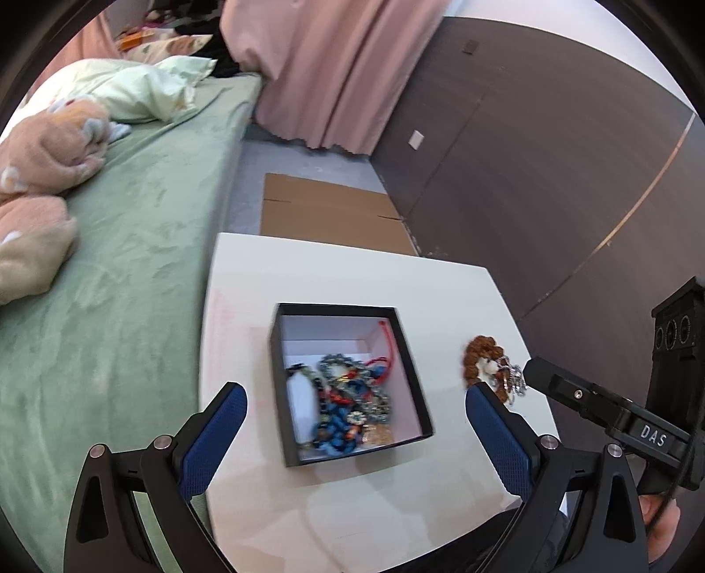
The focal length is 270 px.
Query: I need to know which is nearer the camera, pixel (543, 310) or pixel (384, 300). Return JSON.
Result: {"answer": "pixel (384, 300)"}
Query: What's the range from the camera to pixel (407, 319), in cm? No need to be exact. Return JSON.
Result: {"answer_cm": 32}
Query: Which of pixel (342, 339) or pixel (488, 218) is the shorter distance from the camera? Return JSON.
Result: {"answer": "pixel (342, 339)"}
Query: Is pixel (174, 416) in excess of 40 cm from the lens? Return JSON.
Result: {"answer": false}
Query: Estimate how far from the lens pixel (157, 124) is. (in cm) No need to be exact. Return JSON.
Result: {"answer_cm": 38}
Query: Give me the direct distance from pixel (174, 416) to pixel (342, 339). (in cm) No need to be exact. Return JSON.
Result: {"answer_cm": 17}
